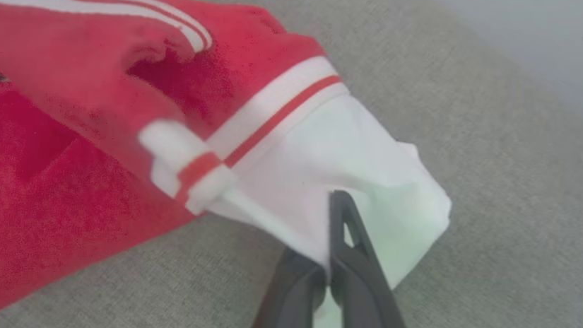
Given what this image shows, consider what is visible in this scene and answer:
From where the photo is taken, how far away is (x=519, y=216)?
0.20 m

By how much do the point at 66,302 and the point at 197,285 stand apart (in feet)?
0.17

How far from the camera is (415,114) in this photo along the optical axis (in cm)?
20.3

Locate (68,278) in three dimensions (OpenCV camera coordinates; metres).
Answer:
(-0.094, 0.048, 0.156)

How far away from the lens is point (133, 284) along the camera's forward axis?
0.521 feet

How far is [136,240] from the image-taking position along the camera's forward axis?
161 millimetres

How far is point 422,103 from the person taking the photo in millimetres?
206

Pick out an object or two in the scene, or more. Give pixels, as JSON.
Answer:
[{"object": "white panel", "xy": [349, 171]}]

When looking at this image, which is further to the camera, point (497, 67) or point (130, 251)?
point (497, 67)

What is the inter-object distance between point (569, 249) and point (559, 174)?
47 millimetres

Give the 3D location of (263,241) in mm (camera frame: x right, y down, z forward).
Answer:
(-13, 37, 171)

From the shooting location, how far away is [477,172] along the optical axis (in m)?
0.20

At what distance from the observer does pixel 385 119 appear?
7.78 inches

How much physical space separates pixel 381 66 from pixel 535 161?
4.59 inches

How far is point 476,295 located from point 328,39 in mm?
168

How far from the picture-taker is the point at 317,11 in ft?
0.69
